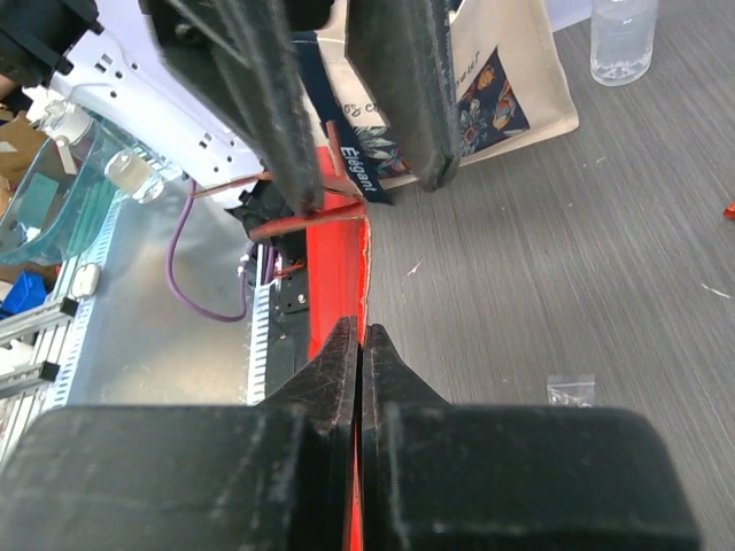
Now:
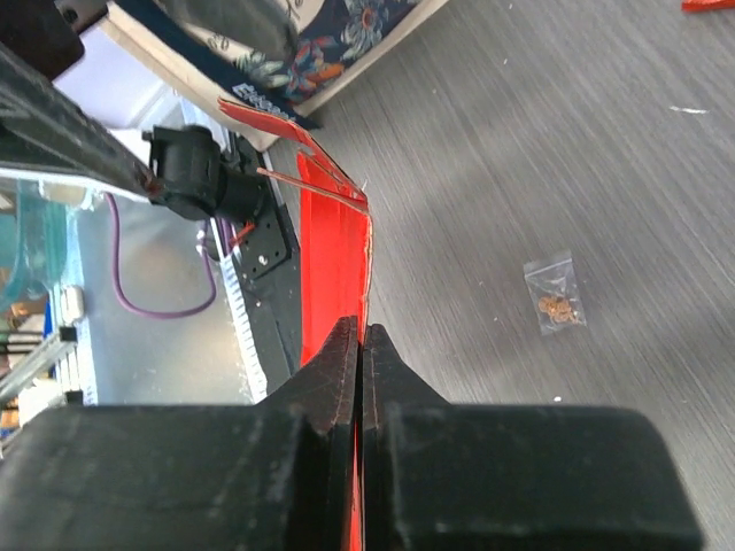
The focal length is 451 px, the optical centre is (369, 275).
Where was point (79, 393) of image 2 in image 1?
[55, 367]
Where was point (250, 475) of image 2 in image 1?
on the gripper
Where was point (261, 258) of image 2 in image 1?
[300, 297]
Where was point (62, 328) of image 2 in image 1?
[66, 299]
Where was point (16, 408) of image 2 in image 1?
out of view
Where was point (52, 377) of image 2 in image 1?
[33, 343]
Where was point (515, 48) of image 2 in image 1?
[581, 198]
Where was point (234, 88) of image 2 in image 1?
[342, 148]
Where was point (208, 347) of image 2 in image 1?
[214, 362]
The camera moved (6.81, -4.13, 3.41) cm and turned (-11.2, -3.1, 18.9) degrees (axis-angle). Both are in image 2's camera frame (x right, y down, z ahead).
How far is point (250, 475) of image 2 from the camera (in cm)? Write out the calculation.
Match in image 1: it moves with the camera, so can't triangulate
Depth ≈ 3.1 cm
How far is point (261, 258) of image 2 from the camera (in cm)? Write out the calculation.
Match in image 1: (300, 297)
Lens distortion: small
Corrected for the turn = (300, 297) rotated by (11.2, 3.1, -18.9) degrees = (321, 227)
Parallax in x = 321 − 261 = 60 px
Pixels from centre = 321 − 369 = -48 px
Depth = (focal length × move right − pixels from centre × move ahead) / parallax = (451 × 6.81 − (-48) × 3.41) / 60 = (3071.31 − (-163.68)) / 60 = 3234.99 / 60 = 53.9 cm
